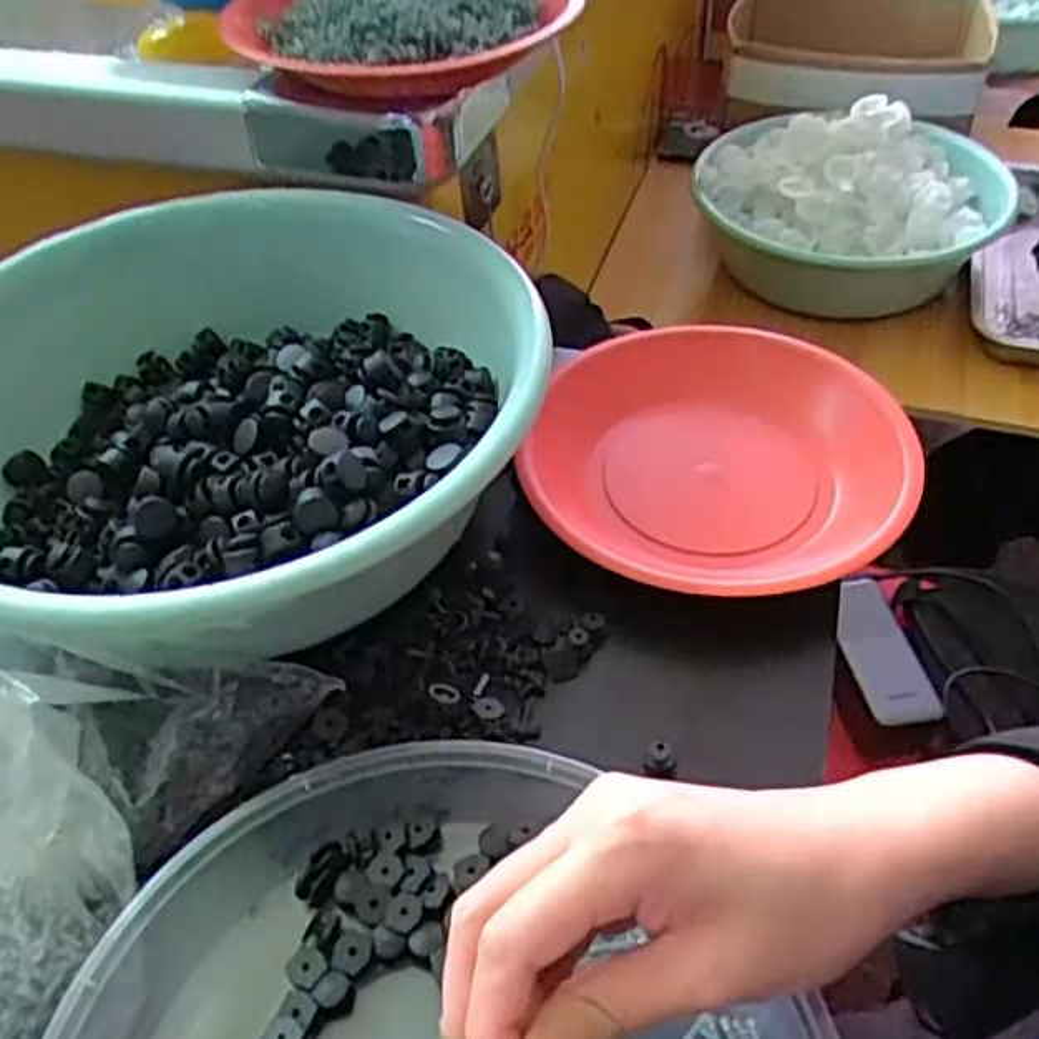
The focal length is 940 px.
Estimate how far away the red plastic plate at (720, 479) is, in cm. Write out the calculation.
Edges: (514, 465), (926, 465)
Physical size ≈ 20.9 cm
Apparent size = 926 - 514 = 412 px
Distance from the camera = focal length · physical size / apparent size = 940 · 20.9 / 412 = 47.7 cm
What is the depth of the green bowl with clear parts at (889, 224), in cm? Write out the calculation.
Edges: (694, 201), (1017, 201)
Physical size ≈ 32.8 cm
Apparent size = 1017 - 694 = 323 px
Distance from the camera = focal length · physical size / apparent size = 940 · 32.8 / 323 = 95.5 cm
